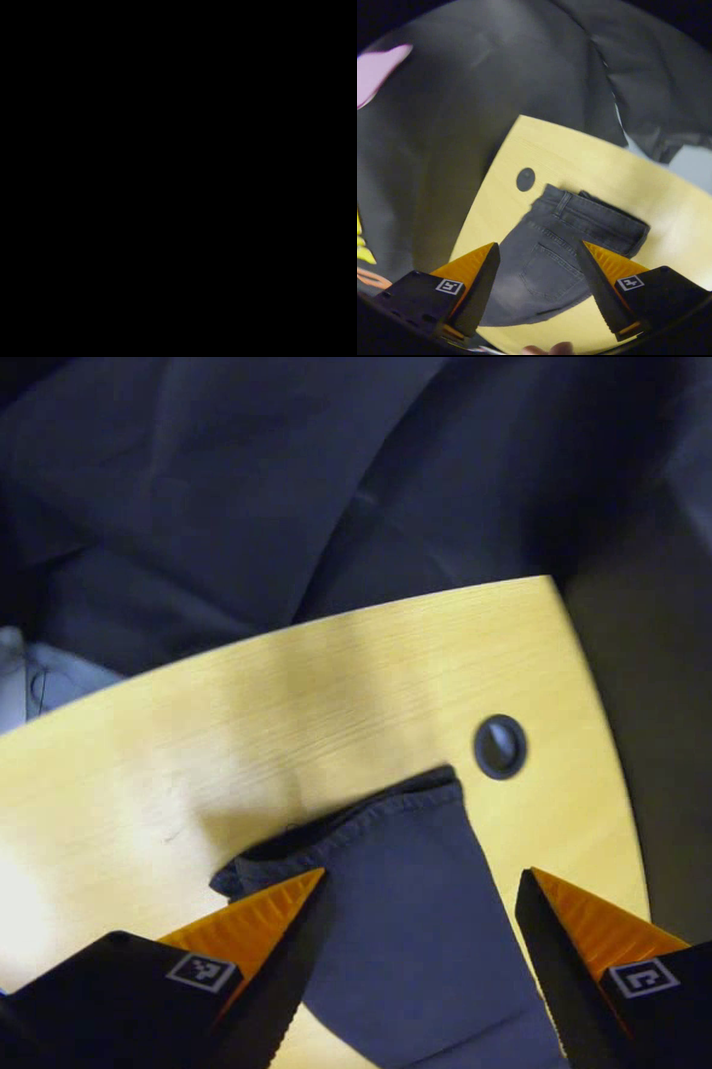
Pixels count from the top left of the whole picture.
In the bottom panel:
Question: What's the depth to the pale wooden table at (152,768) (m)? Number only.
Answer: 0.228

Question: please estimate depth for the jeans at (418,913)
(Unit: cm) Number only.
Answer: 26.0

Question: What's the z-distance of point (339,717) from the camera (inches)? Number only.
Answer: 10.6

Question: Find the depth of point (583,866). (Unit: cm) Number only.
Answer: 31.7

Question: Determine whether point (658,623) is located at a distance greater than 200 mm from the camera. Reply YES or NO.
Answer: YES

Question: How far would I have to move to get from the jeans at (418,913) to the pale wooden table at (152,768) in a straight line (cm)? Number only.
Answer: 22.6

